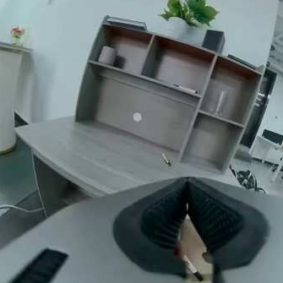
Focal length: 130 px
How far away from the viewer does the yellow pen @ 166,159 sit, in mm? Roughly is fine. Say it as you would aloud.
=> five hundred ninety-eight millimetres
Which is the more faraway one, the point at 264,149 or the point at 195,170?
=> the point at 264,149
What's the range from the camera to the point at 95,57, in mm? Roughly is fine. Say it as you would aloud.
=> six hundred sixteen millimetres
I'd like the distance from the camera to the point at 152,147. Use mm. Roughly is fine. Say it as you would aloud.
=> six hundred ninety-seven millimetres
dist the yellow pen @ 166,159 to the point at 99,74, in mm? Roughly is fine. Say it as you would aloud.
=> six hundred fourteen millimetres
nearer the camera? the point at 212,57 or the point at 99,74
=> the point at 212,57
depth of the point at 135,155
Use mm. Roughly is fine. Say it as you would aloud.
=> five hundred eighty millimetres
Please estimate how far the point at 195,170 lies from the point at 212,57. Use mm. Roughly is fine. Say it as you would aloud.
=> five hundred forty-nine millimetres
